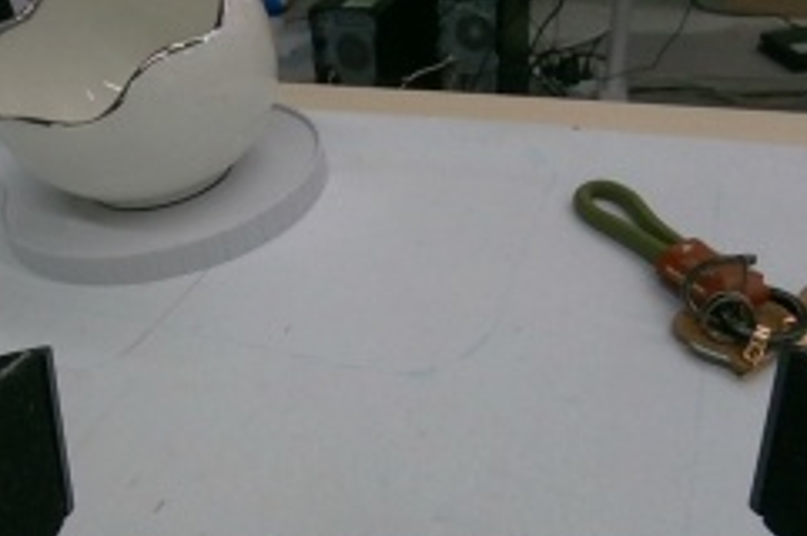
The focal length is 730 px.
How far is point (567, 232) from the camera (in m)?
0.310
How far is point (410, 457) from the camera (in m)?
0.230
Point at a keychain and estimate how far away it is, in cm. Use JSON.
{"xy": [741, 319], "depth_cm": 24.1}
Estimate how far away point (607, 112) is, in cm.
43.3
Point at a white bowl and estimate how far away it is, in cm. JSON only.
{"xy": [135, 128], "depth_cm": 29.2}
